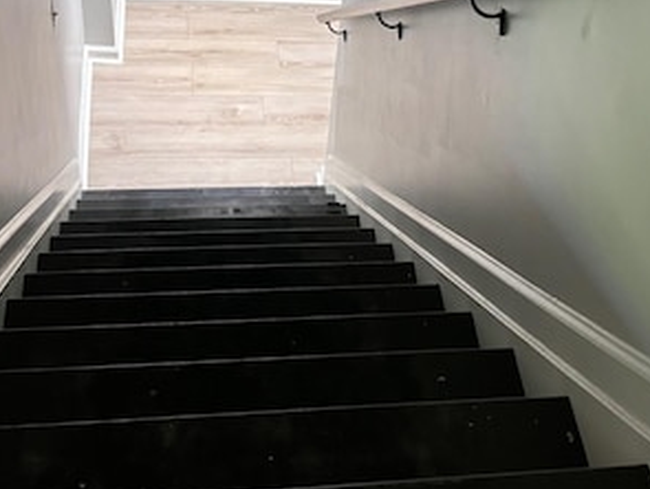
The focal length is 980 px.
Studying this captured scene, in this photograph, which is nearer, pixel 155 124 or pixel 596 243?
pixel 596 243

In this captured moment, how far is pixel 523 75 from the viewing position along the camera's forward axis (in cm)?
210

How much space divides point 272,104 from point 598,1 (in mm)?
4417

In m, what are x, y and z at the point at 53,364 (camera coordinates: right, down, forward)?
(-0.57, 0.25, 2.19)

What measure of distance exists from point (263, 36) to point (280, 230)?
2820mm

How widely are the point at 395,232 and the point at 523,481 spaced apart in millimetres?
1876

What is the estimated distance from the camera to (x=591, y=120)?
1733 millimetres

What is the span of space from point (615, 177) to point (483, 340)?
733 mm

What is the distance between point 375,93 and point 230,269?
1.38 metres

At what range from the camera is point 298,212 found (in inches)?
168

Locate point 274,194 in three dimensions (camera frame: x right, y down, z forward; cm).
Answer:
(-23, -24, 472)

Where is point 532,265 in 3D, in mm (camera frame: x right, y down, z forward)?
(433, 44, 2025)

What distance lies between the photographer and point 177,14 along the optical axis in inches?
239

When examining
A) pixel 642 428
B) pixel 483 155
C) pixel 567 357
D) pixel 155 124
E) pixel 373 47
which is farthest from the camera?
pixel 155 124

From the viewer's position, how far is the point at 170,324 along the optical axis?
2176 millimetres

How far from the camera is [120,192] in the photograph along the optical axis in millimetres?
5019

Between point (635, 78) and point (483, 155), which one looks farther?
point (483, 155)

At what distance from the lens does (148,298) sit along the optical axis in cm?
247

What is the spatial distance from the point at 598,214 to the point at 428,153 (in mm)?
1285

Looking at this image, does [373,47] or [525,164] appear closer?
[525,164]

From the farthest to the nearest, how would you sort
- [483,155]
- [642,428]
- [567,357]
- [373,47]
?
[373,47] → [483,155] → [567,357] → [642,428]

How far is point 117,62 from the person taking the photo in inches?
234

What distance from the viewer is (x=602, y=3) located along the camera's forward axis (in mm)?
1680
